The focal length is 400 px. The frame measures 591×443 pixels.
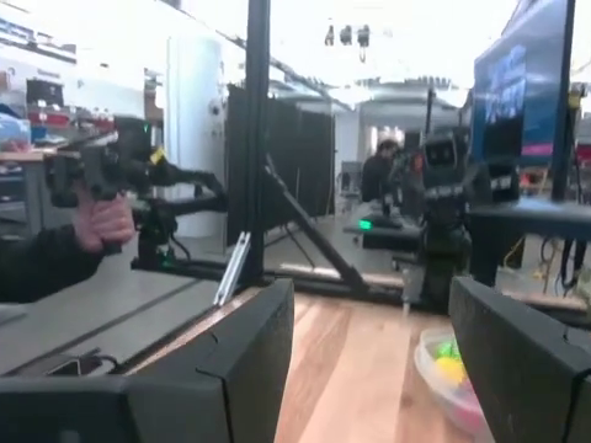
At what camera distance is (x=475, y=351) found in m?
0.087

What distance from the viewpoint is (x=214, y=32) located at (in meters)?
4.800

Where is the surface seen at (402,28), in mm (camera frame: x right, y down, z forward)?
(1160, -2089, 4243)

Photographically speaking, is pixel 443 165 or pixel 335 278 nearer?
pixel 443 165

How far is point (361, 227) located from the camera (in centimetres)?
113.9

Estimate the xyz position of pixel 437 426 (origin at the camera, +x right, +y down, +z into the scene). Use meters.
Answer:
(0.146, 0.210, 0.395)

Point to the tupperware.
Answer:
[456,372]

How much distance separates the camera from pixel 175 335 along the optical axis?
1.930 feet

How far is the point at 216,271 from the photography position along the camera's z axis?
829mm

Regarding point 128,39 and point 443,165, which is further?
point 128,39

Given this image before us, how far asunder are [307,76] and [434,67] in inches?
56.02

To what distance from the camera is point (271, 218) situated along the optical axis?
78.4 centimetres

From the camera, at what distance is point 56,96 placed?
4.280m

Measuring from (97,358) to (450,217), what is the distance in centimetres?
48.3

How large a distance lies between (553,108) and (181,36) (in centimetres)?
405.5

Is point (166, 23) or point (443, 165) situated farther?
point (166, 23)

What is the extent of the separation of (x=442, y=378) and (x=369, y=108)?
4448mm

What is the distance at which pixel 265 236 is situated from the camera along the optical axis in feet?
2.645
